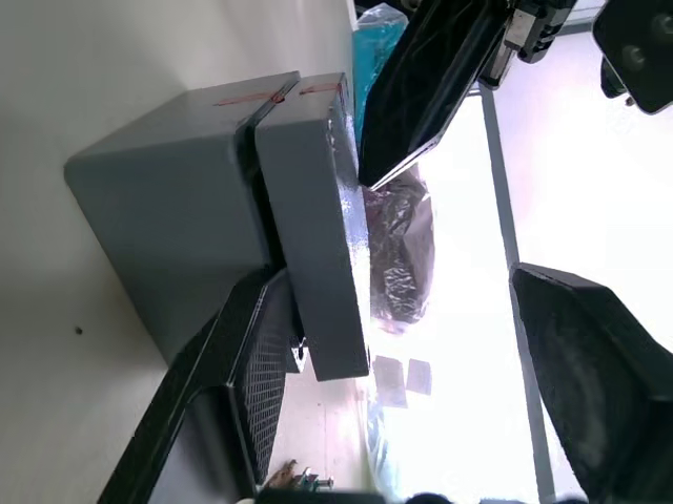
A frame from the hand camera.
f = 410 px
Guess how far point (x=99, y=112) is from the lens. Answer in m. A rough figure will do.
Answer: Point (x=99, y=112) sits about 0.10 m away.
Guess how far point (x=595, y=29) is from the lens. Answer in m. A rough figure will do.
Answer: Point (x=595, y=29) sits about 0.15 m away.
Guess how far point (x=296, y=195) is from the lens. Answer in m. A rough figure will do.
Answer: Point (x=296, y=195) sits about 0.09 m away.
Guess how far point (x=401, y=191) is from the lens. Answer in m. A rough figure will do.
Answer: Point (x=401, y=191) sits about 0.51 m away.
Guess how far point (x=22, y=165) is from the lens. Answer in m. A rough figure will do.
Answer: Point (x=22, y=165) sits about 0.08 m away.
